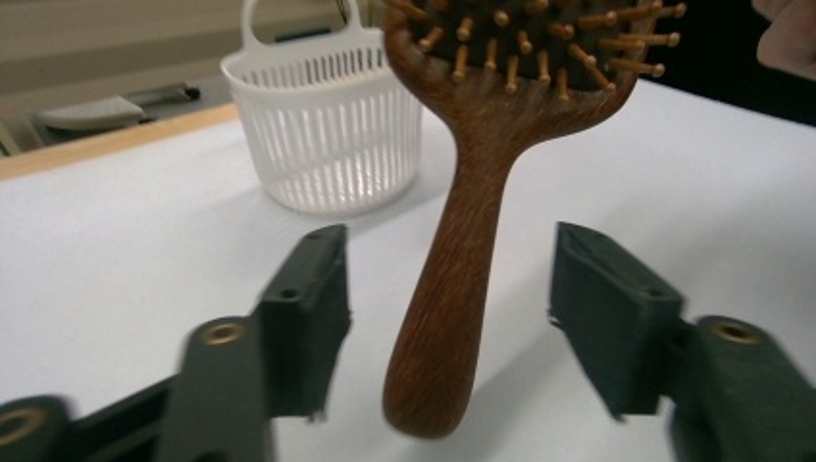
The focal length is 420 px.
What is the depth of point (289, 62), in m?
0.301
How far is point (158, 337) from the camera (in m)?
0.215
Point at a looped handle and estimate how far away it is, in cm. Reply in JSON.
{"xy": [355, 27], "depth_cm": 31.9}
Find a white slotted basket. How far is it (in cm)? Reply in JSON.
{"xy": [330, 110], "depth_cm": 24.3}
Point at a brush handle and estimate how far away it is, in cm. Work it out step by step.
Position in the image: (432, 368)
Endpoints: (417, 283), (484, 301)
Apparent size = √((484 - 417)² + (301 - 283)²) = 69 px
Real size ≈ 2.2 cm
Depth = focal length · real size / apparent size = 420 · 2.2 / 69 = 13.4 cm
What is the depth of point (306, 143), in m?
0.255
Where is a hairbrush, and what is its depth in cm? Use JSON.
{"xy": [522, 68], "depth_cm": 12.6}
